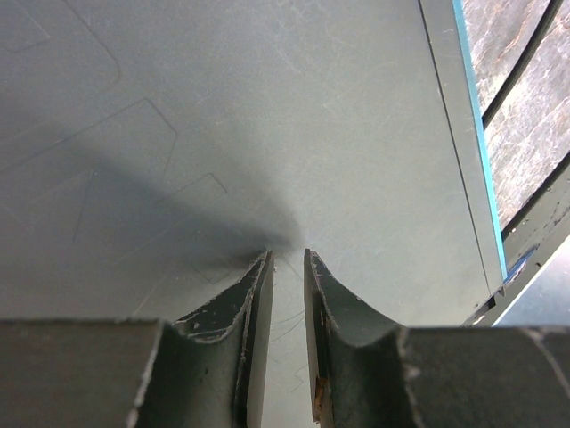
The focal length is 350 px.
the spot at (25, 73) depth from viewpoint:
0.089 meters
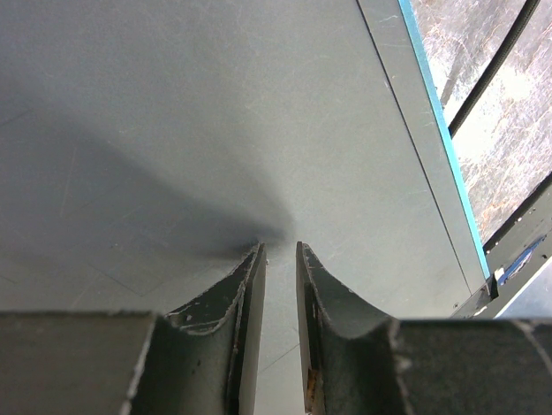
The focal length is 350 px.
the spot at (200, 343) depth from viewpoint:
0.044 meters
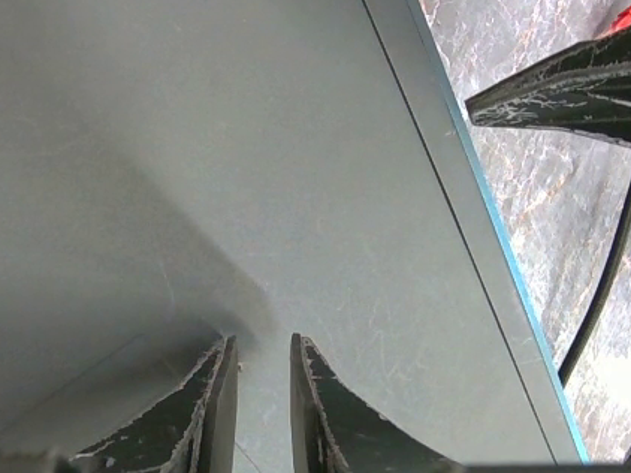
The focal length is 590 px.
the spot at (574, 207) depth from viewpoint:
0.345 meters
